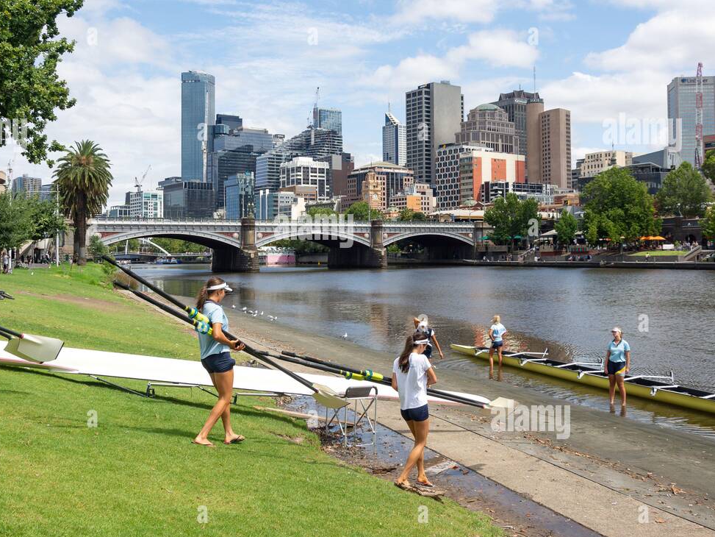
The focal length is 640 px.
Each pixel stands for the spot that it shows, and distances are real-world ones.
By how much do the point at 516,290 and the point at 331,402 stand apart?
6206cm

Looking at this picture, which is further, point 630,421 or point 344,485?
point 630,421

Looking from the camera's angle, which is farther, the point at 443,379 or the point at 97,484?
the point at 443,379

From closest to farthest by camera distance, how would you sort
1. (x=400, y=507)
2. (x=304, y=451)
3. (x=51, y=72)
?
(x=400, y=507), (x=304, y=451), (x=51, y=72)

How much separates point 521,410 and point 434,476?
7.35 meters

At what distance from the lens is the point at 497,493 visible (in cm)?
1076

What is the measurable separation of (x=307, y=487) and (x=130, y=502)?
2.80m

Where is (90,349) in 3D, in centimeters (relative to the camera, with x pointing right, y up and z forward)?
(-807, -243, 1892)

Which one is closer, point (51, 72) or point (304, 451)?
point (304, 451)

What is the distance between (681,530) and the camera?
9724 millimetres

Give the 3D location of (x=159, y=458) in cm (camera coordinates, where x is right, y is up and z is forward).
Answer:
(-276, -265, 881)

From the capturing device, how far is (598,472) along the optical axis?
12710 mm

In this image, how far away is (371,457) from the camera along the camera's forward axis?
12391mm

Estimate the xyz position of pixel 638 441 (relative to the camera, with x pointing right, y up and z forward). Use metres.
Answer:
(6.69, -4.13, 15.87)

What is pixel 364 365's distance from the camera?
86.1 ft

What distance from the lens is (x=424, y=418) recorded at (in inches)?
386

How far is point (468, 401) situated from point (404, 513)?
558 centimetres

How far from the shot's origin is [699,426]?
1890cm

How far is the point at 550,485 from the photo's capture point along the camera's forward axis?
11326mm

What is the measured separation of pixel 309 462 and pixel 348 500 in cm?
203

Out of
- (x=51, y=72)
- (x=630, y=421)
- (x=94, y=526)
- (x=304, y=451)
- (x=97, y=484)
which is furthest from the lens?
(x=51, y=72)

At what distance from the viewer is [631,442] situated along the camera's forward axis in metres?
15.8

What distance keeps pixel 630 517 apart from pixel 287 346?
2283cm
